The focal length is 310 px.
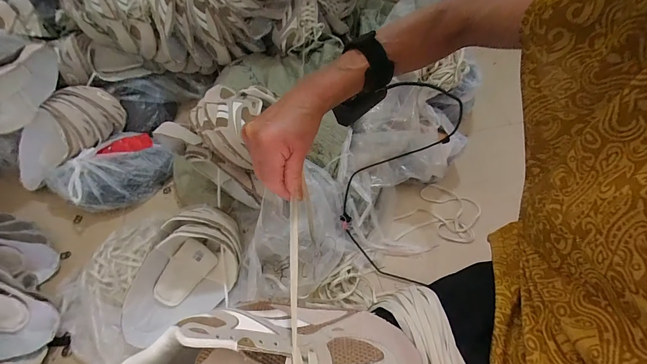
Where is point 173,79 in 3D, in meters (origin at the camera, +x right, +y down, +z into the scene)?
(-0.502, -0.343, 1.041)

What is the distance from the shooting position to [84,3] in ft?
2.820

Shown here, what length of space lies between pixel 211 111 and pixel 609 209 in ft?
2.065

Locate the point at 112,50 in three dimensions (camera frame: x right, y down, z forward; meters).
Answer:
(-0.623, -0.387, 0.915)

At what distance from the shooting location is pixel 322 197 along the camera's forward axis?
2.317 ft

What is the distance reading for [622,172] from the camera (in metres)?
0.214

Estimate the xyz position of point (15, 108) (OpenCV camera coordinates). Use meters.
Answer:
(-0.754, -0.180, 0.759)

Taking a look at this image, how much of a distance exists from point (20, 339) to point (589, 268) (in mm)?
923

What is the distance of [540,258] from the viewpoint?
0.301 metres

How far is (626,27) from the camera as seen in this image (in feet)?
0.716

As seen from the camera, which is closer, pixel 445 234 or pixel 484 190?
pixel 445 234

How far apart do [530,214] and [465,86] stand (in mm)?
680

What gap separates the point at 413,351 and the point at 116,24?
1041mm

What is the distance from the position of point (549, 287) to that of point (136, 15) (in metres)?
1.114

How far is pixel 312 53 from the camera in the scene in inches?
37.43

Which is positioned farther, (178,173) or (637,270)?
(178,173)

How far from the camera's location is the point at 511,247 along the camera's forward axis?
34.9cm

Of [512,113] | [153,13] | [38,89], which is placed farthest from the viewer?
[512,113]

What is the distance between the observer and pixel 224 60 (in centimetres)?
97.6

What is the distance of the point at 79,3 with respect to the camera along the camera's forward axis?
868mm

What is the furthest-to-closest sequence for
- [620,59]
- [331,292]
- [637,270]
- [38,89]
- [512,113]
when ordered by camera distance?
1. [512,113]
2. [38,89]
3. [331,292]
4. [620,59]
5. [637,270]

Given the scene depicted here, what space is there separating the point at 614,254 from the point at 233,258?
633 millimetres

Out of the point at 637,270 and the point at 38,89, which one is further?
the point at 38,89
